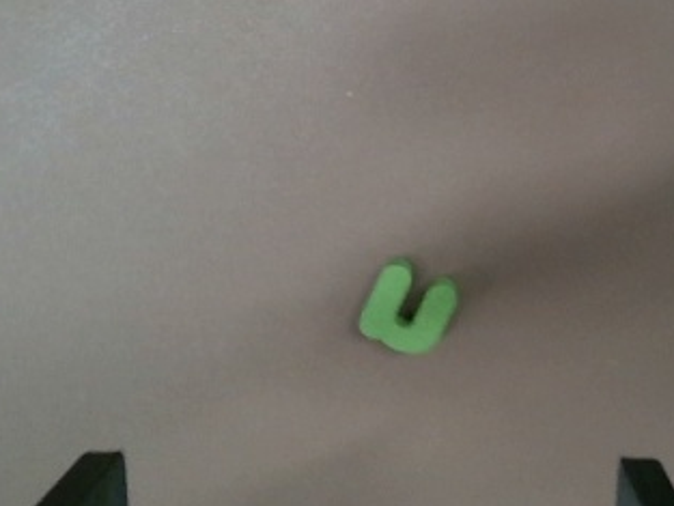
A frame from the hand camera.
How far back from the lens is pixel <453, 330>?
Options: 255 mm | 469 mm
-> 255 mm
Range to pixel <515, 386>?
Options: 90 mm | 153 mm | 258 mm | 435 mm
-> 258 mm
Please tell me the depth of pixel <543, 218> as seen from the camera.
Options: 241 mm | 472 mm
-> 241 mm
Now find how far pixel <515, 386> is from pixel <309, 367>.
Options: 288 mm | 64 mm | 30 mm | 136 mm
-> 64 mm
From this vantage point, how far off is pixel <309, 367>?
Options: 264 mm | 506 mm
-> 264 mm
Does pixel <364, 166> lie beyond 100 mm of the camera?
Options: Yes | No
-> Yes
Report the depth value at pixel <483, 489>.
Options: 166 mm | 63 mm | 269 mm | 102 mm
-> 269 mm
